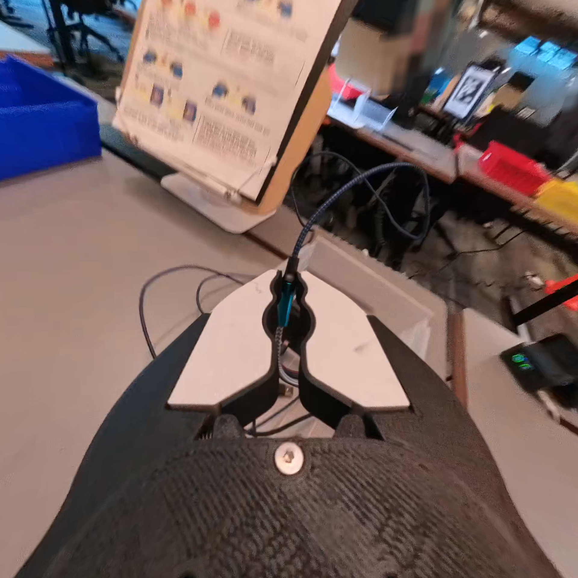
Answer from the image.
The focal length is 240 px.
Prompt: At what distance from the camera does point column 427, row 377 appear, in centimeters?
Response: I'd estimate 7 cm.

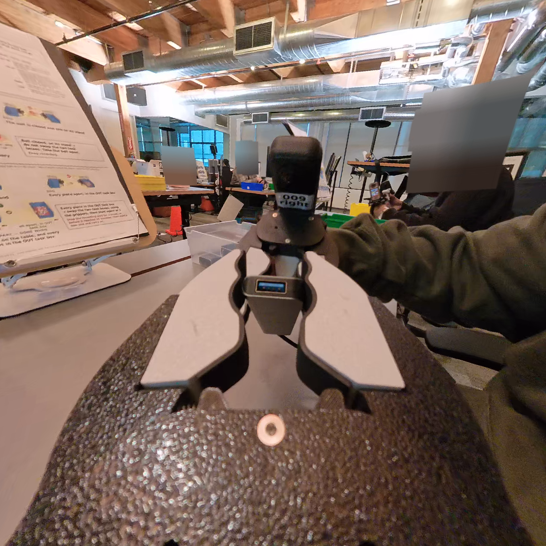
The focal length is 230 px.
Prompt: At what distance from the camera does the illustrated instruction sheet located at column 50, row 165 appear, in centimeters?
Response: I'd estimate 41 cm.

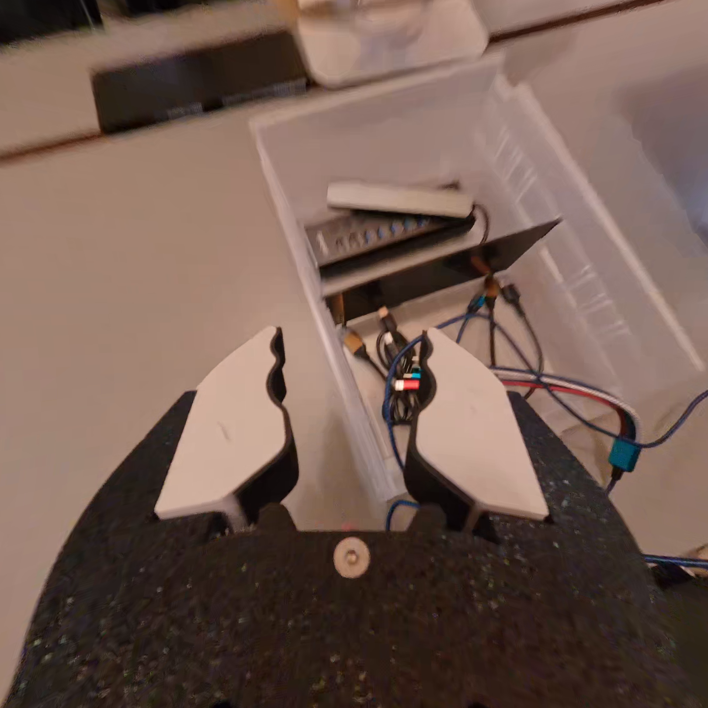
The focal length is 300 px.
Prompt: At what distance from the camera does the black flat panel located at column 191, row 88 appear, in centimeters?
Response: I'd estimate 36 cm.

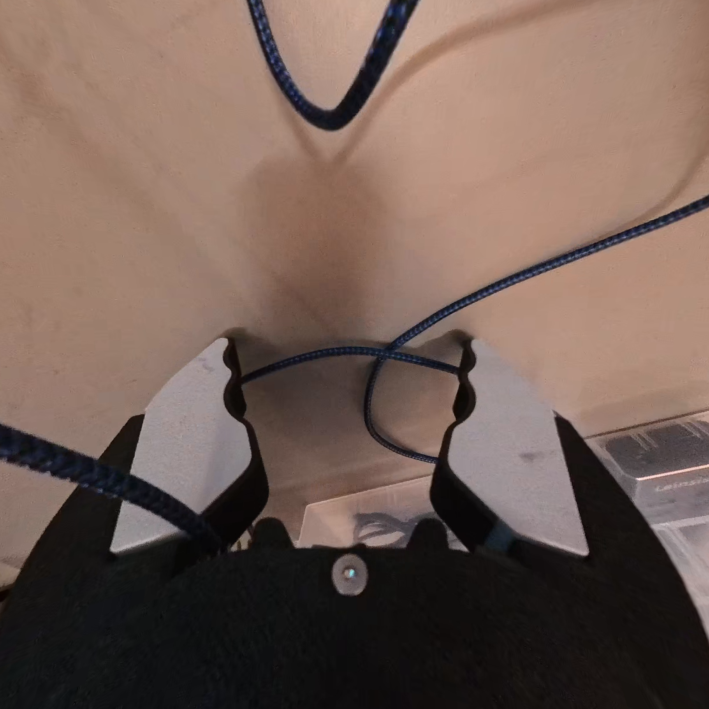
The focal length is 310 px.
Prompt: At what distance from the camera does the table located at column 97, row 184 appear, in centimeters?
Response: I'd estimate 10 cm.

